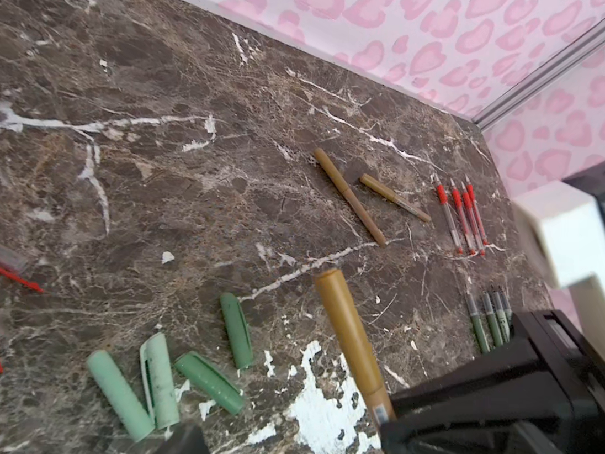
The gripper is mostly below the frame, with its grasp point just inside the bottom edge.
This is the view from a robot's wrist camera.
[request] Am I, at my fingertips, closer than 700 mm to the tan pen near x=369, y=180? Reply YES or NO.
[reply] YES
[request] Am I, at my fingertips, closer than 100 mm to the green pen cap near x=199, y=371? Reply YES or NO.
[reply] NO
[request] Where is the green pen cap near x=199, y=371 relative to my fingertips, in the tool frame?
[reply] 109 mm left, 118 mm down, 139 mm forward
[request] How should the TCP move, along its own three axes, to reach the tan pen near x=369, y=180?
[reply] 27 mm right, 77 mm down, 409 mm forward
